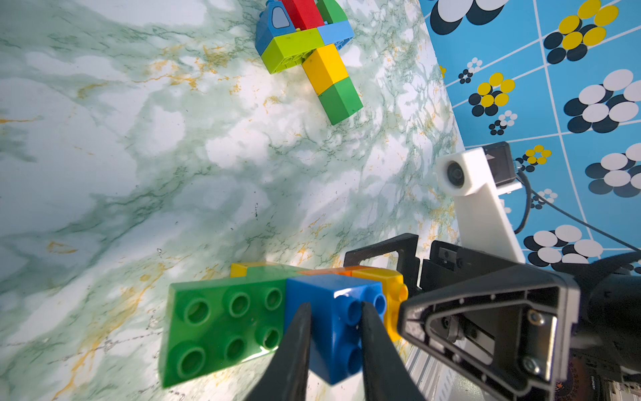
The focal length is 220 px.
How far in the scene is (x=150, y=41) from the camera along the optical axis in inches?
6.86

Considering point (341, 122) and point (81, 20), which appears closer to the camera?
point (81, 20)

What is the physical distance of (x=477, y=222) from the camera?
167mm

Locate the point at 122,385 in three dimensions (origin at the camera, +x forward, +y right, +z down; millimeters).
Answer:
(141, -131, 115)

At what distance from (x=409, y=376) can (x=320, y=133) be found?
242mm

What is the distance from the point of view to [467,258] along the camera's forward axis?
0.548ft

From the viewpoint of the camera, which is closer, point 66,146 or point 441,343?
point 441,343

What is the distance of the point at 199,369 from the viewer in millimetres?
85

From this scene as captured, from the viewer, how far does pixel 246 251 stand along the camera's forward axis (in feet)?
0.655

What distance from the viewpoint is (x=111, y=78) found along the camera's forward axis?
0.157 metres

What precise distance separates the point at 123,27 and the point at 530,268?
30.5 centimetres

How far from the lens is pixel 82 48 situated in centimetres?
15.0

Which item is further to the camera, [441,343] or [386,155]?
[386,155]

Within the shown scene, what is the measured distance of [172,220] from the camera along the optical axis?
6.63 inches

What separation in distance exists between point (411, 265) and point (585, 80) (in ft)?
1.815

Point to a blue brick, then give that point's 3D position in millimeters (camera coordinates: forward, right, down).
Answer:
(324, 291), at (92, -2, 40)

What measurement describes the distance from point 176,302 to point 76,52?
176mm

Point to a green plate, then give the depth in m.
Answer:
[222, 322], 0.094 m

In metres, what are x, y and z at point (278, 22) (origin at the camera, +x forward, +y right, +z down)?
(0.216, -0.050, -0.149)
